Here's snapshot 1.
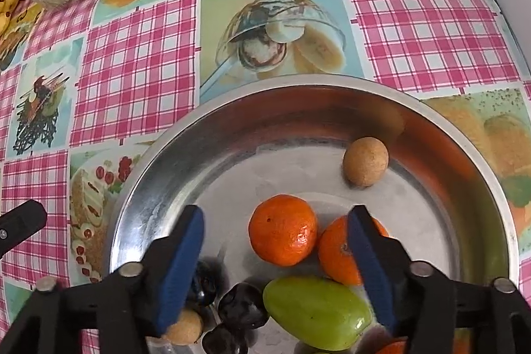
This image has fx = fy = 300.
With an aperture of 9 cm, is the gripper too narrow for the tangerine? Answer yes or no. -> no
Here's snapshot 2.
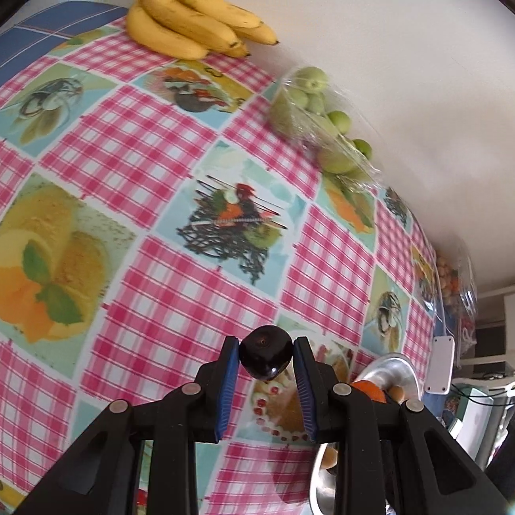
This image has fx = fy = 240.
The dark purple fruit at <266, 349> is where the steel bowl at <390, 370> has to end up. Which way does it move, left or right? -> left
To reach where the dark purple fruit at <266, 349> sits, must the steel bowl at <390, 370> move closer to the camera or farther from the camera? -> closer
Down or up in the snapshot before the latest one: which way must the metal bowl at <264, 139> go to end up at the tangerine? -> down
